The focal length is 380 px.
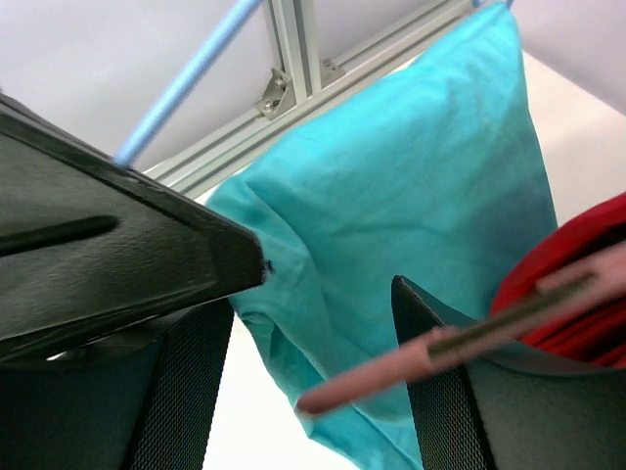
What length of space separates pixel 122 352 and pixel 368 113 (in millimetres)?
159

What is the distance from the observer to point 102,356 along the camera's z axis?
0.073 m

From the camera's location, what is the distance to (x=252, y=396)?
0.347 meters

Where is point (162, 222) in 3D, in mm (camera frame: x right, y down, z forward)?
(-34, -3, 85)

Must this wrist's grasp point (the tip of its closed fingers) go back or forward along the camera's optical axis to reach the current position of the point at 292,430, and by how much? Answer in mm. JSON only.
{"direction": "forward", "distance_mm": 181}

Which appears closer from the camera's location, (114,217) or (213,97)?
(114,217)

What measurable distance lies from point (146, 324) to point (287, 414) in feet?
0.910

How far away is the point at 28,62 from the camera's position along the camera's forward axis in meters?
0.346

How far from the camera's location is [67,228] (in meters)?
0.081

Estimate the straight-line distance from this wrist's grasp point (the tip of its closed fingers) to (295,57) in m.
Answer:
0.357

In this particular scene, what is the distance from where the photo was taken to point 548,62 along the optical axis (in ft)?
1.717

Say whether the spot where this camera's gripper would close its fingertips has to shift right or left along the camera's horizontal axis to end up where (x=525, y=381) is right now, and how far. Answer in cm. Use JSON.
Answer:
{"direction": "right", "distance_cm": 3.2}

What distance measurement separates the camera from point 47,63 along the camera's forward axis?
355 millimetres

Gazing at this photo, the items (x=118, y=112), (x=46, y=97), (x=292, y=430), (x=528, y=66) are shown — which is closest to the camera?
(x=292, y=430)

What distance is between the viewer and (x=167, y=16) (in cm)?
38.1

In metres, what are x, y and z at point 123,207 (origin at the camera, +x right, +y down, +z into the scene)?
(-0.043, -0.007, 0.084)

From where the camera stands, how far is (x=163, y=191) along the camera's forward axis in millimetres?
86

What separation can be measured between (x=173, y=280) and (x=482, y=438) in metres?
0.071

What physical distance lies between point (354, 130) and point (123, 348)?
0.144 meters

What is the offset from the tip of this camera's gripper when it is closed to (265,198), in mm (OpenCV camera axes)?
(-21, -34, 16)

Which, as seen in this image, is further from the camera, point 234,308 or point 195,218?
point 234,308

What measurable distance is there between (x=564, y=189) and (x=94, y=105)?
0.521m

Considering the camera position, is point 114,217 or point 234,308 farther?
point 234,308

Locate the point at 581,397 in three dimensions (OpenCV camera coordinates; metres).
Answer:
(0.033, 0.020, 0.048)

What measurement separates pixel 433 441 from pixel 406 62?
56.0 centimetres

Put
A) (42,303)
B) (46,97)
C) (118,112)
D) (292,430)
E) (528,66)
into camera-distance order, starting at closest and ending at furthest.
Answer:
(42,303), (292,430), (46,97), (118,112), (528,66)

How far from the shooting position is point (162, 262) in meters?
0.085
